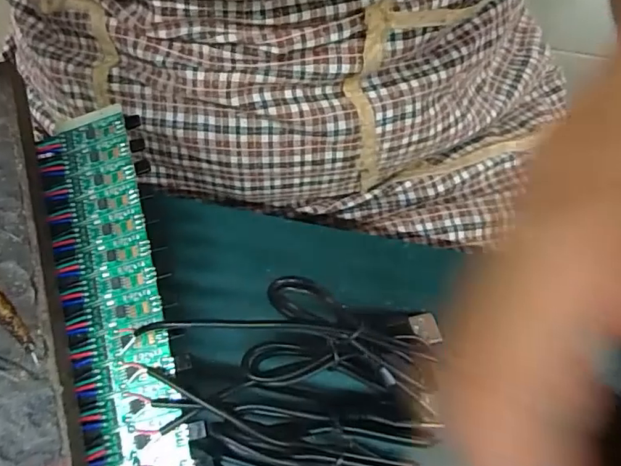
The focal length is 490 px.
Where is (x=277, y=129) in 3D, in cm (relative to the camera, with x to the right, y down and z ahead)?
(-1.8, -5.7, 26.3)

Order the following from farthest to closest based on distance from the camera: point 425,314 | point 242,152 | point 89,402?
point 242,152, point 425,314, point 89,402

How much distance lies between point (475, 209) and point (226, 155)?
15.7 centimetres

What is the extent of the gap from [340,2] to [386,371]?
167 mm

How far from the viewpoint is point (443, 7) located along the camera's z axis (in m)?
0.25

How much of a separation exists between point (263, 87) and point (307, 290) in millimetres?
118

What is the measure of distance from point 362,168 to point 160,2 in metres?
0.14

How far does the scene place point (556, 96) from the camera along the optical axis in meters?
0.39

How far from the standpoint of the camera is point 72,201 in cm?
20.6

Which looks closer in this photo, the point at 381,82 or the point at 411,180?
the point at 381,82

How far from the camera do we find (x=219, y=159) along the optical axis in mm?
272

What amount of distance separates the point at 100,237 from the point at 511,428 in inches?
6.64

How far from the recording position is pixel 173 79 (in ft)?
0.79

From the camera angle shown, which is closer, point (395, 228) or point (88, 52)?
point (88, 52)

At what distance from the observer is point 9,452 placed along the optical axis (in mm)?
160

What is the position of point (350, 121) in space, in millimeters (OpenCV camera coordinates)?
(20, -60, 264)

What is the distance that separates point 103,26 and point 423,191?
8.40 inches

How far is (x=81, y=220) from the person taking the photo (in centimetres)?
20.5

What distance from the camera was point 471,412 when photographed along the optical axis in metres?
0.09

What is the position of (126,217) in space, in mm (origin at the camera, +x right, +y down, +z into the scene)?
(-80, -6, 204)

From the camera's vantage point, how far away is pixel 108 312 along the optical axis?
0.20m

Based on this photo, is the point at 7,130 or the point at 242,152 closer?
the point at 7,130

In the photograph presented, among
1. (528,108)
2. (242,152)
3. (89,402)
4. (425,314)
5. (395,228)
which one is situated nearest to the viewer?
(89,402)
